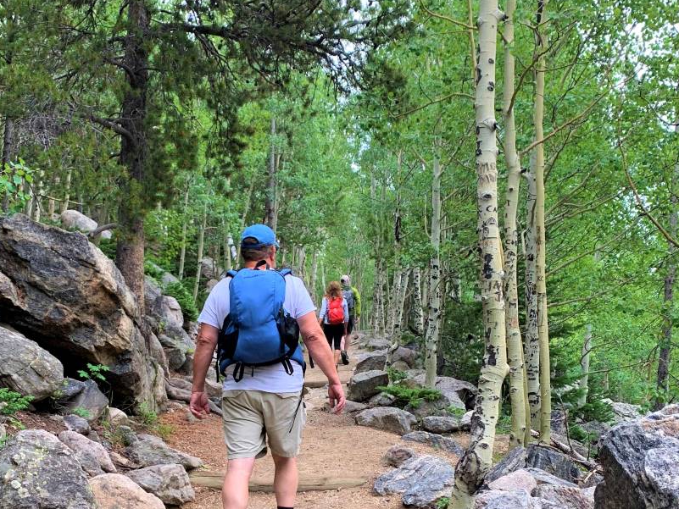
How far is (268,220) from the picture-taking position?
2439cm

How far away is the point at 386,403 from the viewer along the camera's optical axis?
1124cm

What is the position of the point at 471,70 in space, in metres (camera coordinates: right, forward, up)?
(2.23, 10.20, 3.12)

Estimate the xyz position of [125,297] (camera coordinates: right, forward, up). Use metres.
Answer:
(-2.95, 7.90, -0.59)

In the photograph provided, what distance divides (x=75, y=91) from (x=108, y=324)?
14.4ft

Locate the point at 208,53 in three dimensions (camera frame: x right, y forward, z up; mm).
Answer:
(-2368, 10591, 3632)

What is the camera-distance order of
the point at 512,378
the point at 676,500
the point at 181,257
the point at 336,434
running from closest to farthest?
the point at 676,500
the point at 512,378
the point at 336,434
the point at 181,257

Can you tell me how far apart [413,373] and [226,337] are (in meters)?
12.2

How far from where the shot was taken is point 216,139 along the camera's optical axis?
10929mm

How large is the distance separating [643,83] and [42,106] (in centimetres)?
871

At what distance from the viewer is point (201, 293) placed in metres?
29.0

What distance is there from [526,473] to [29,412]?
16.5ft

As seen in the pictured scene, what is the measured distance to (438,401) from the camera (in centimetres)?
1103

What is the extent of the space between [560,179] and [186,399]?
30.0 ft

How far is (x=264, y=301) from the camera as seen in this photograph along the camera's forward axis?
3903 mm

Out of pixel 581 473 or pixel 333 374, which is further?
pixel 581 473

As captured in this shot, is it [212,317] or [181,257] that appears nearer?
[212,317]

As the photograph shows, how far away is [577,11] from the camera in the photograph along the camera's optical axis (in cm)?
812

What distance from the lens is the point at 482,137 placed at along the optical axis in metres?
4.75

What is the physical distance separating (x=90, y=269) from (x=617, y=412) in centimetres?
1215

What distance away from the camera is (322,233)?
36.3 meters

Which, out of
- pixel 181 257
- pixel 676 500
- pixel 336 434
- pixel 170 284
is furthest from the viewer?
pixel 181 257

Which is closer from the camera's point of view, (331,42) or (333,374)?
(333,374)
